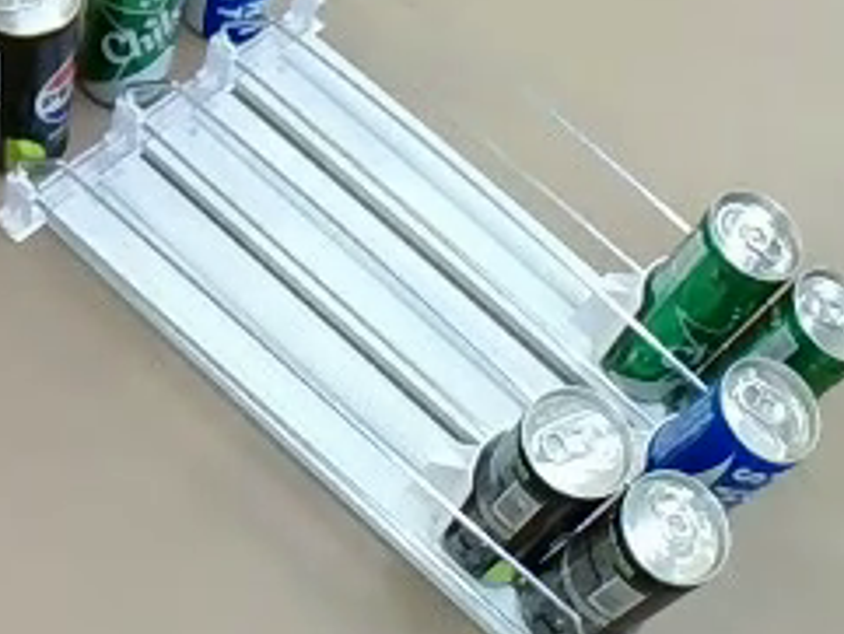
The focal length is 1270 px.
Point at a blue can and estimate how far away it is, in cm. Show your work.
Location: (747, 429)
Opposite edges: (700, 392), (776, 478)
Span in the image = √((776 - 700)² + (478 - 392)²) = 115 px
Physical span ≈ 5.1 cm
Depth = focal length × physical span / span in the image = 1270 × 5.1 / 115 = 56.3 cm
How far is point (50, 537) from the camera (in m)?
0.58
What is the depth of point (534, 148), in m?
0.76
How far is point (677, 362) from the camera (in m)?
0.64
